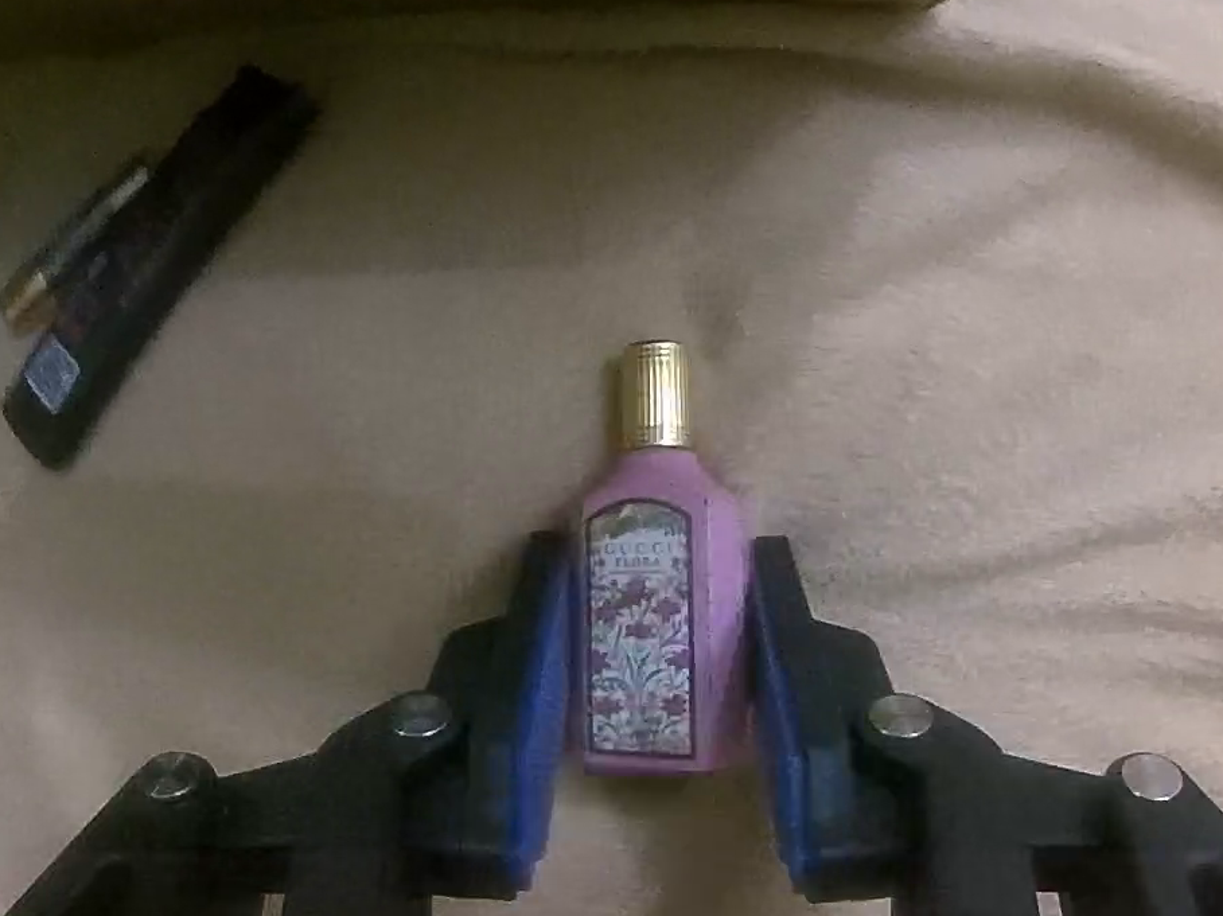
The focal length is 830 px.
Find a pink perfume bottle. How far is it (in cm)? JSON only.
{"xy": [666, 698], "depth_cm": 9.8}
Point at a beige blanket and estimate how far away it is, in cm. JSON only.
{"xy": [1047, 291], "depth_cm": 12.7}
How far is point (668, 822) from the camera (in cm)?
11.5
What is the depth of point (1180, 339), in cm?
12.5
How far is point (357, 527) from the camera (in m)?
0.123
